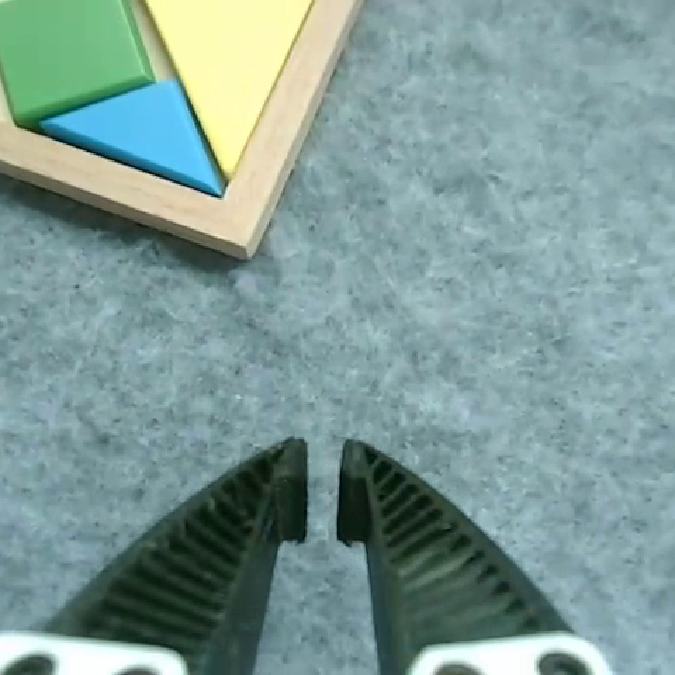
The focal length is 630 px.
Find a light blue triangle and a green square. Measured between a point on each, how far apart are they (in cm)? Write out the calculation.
Light blue triangle: pixel (142, 127), depth ≈ 15.2 cm
Green square: pixel (68, 55), depth ≈ 15.5 cm
Gap across the image ≈ 2.7 cm
Depth gap = 15.5 - 15.2 = 0.3 cm
Straight-line distance = √(gap across the image² + depth gap²) = √(2.7² + 0.3²) = 2.7 cm
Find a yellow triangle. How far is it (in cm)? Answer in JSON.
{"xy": [227, 45], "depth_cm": 15.9}
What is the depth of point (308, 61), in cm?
15.9
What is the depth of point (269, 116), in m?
0.155
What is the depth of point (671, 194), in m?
0.163
